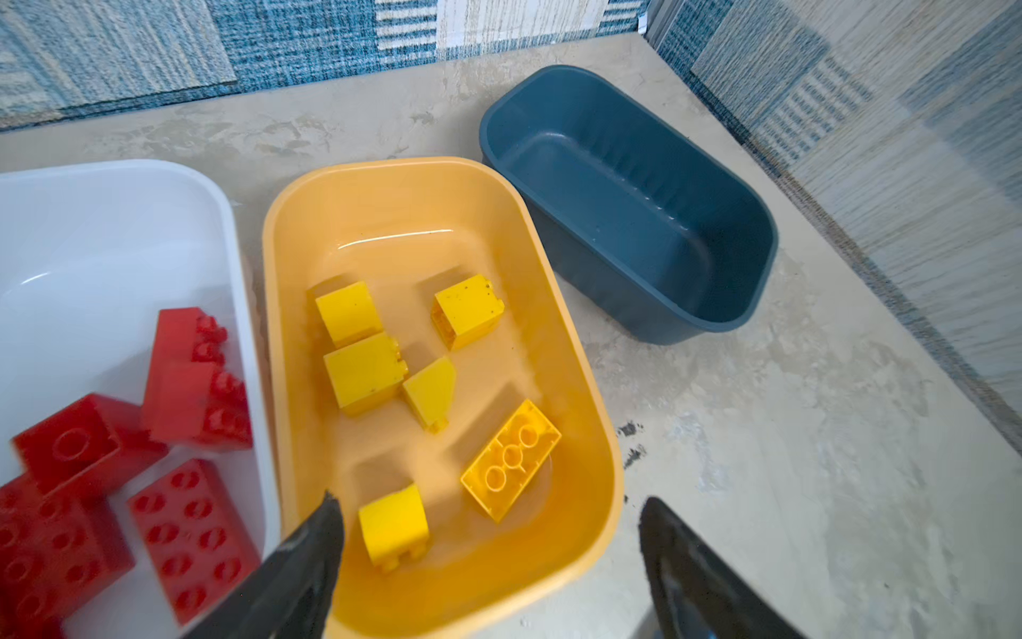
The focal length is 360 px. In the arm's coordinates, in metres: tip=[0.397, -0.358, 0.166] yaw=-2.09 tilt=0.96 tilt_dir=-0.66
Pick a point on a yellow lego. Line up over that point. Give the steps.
Yellow lego: pixel (498, 475)
Going straight down, the gripper lands at: (440, 511)
Offset right in the image: about 0.033 m
Offset up in the image: about 0.017 m
Image right, in the arm's axes = (cos(yaw), sin(yaw)) = (cos(-2.09), sin(-2.09)) = (-0.496, -0.868)
Image up, in the arm's axes = (-sin(yaw), cos(yaw)) = (0.868, -0.496)
Move = offset right * image right + offset up * image up = 0.033 * (-0.496, -0.868) + 0.017 * (0.868, -0.496) = (-0.002, -0.037) m
Goal = tip + move = (0.397, -0.358) + (-0.002, -0.037) = (0.395, -0.395) m
Length of the move = sqrt((-0.002)^2 + (-0.037)^2) = 0.037 m
Already lined up (within 0.02 m)? 0.037 >= 0.02, so no
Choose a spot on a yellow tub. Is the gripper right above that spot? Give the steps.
Yellow tub: pixel (406, 224)
Going straight down, the gripper lands at: (440, 511)
Offset right in the image: about -0.039 m
Offset up in the image: about 0.187 m
Image right, in the arm's axes = (cos(yaw), sin(yaw)) = (cos(-2.09), sin(-2.09)) = (-0.496, -0.868)
Image up, in the arm's axes = (-sin(yaw), cos(yaw)) = (0.868, -0.496)
Move = offset right * image right + offset up * image up = -0.039 * (-0.496, -0.868) + 0.187 * (0.868, -0.496) = (0.182, -0.059) m
Goal = tip + move = (0.397, -0.358) + (0.182, -0.059) = (0.579, -0.417) m
Length of the move = sqrt(0.182^2 + (-0.059)^2) = 0.191 m
Lined up (within 0.02 m)? 0.191 >= 0.02, so no
